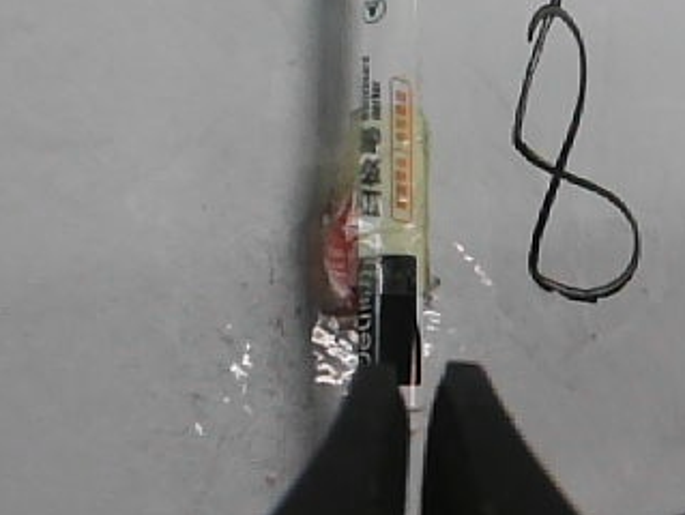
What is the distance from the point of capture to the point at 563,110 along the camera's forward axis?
1.027ft

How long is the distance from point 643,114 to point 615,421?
10.1cm

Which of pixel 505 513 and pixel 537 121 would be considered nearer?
pixel 505 513

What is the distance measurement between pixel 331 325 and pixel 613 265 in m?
0.11

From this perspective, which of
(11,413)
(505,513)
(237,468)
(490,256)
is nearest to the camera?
(505,513)

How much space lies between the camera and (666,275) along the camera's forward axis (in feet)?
1.11

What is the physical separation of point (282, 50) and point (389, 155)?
0.04 metres

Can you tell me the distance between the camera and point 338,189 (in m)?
0.25

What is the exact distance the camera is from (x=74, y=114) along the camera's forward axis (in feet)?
0.69

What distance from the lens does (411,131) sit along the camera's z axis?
0.24 meters

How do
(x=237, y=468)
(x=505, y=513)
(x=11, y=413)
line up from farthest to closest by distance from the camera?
1. (x=237, y=468)
2. (x=11, y=413)
3. (x=505, y=513)

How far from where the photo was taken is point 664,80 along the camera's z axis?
350 millimetres

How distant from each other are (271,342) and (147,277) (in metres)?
0.03

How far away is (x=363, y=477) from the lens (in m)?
0.09

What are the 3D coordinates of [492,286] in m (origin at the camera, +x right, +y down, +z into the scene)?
(0.040, 0.008, 0.284)

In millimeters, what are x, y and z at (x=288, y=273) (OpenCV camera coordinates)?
(-12, 3, 239)

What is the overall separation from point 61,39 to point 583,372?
0.17 meters

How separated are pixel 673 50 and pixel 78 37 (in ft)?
0.72

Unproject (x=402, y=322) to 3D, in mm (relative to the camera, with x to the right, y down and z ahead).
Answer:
(13, 14, 234)

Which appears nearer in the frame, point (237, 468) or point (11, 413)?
point (11, 413)

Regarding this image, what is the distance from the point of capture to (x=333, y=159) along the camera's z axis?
0.825ft

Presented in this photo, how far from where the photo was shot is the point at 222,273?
0.745 feet

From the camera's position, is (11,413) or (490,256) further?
(490,256)
